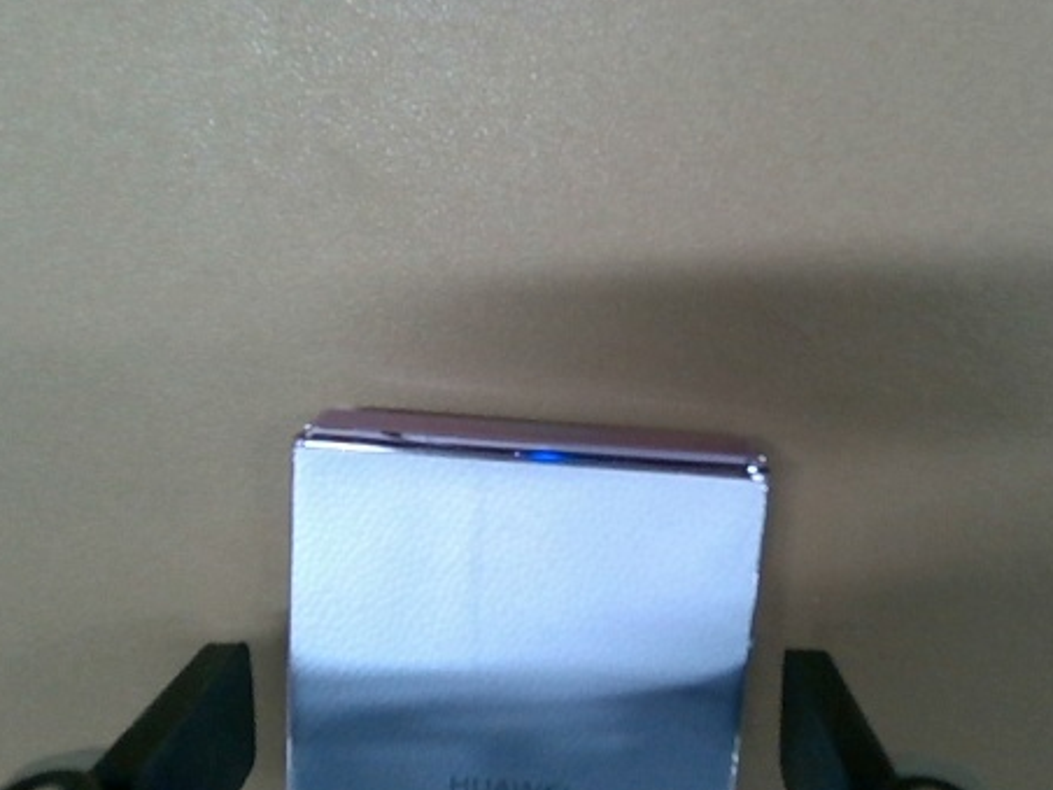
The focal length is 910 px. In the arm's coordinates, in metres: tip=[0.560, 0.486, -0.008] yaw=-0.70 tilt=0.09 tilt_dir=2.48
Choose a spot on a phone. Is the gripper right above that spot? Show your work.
Phone: at (523, 656)
Going straight down, the gripper lands at: (526, 672)
Gap right in the image ~ 0.003 m
Gap up in the image ~ 0.013 m
Image right, in the arm's axes = (cos(yaw), sin(yaw)) = (cos(-0.70), sin(-0.70)) = (0.765, -0.644)
Image up, in the arm's axes = (-sin(yaw), cos(yaw)) = (0.644, 0.765)
Move = gap right * image right + gap up * image up = 0.003 * (0.765, -0.644) + 0.013 * (0.644, 0.765) = (0.011, 0.008) m
Target = tip + move = (0.560, 0.486) + (0.011, 0.008) = (0.571, 0.494) m
Distance to move = sqrt(0.011**2 + 0.008**2) = 0.014 m
Lined up (within 0.02 m)? 0.014 < 0.02, so yes
